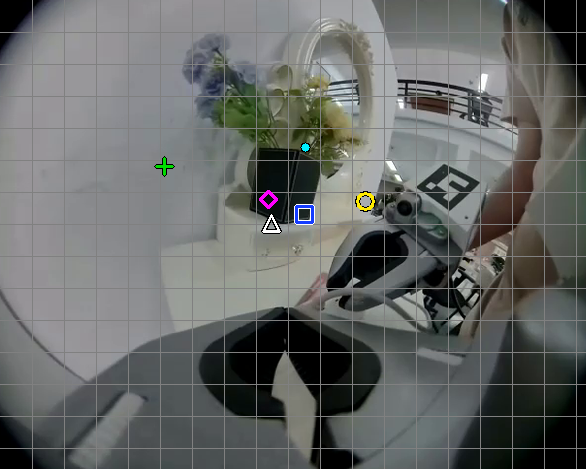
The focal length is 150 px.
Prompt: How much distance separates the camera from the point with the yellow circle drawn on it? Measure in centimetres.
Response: 92.2 cm

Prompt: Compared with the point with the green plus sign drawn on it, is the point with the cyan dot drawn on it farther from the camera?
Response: yep

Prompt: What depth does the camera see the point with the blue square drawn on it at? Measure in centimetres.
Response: 28.7 cm

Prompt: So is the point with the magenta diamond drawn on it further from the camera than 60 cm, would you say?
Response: nope

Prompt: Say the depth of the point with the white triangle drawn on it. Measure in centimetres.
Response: 24.7 cm

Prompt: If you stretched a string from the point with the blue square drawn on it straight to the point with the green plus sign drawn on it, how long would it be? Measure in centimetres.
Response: 28.9 cm

